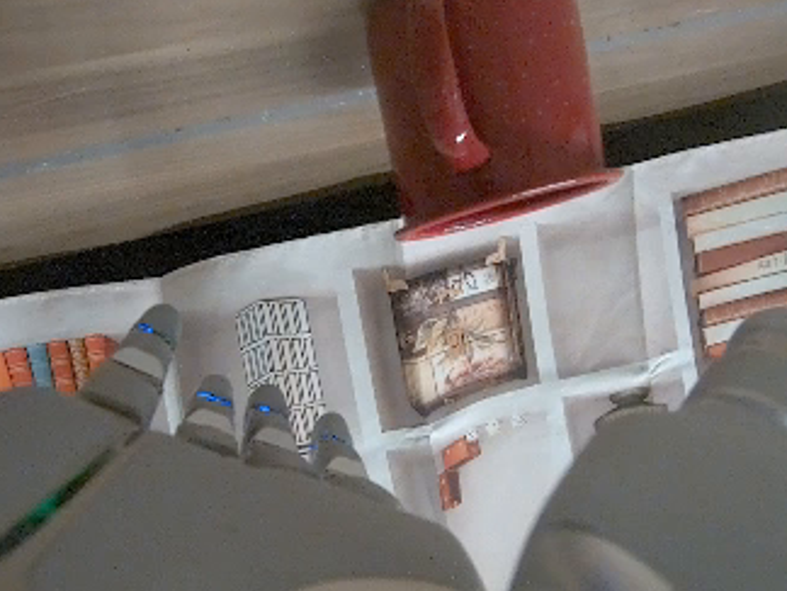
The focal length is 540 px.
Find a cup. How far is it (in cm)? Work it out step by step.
Position in the image: (484, 88)
Opposite edges: (377, 88), (585, 48)
Apparent size = √((585 - 377)² + (88 - 48)²) = 212 px
Real size ≈ 7.4 cm
Distance = focal length · real size / apparent size = 540 · 7.4 / 212 = 18.8 cm
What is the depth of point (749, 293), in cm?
56.4
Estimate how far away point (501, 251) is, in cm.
52.0
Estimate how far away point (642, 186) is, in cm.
53.0
